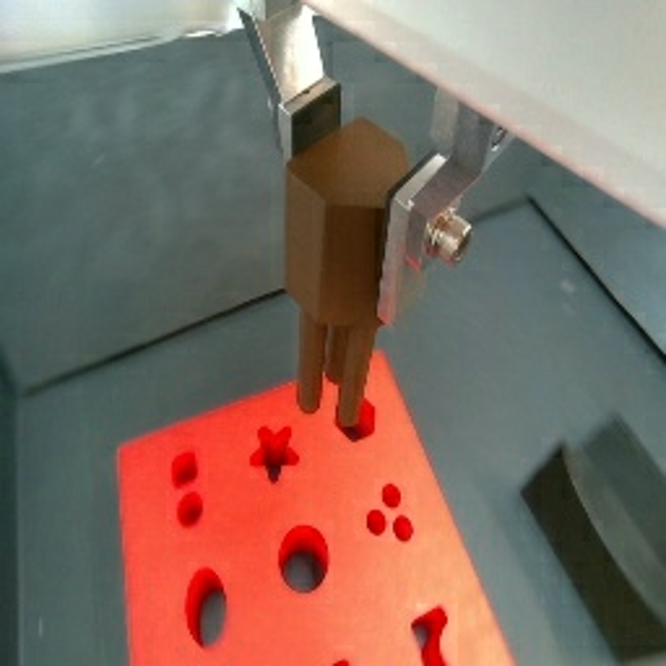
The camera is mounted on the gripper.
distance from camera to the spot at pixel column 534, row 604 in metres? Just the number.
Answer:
0.323
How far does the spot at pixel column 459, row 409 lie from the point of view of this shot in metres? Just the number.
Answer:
0.402
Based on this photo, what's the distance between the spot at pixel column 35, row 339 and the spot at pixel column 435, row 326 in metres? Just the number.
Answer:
0.398
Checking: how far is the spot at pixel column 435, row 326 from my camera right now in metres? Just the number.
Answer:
0.450
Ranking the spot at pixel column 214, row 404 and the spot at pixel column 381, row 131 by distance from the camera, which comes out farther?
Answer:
spot at pixel column 214, row 404
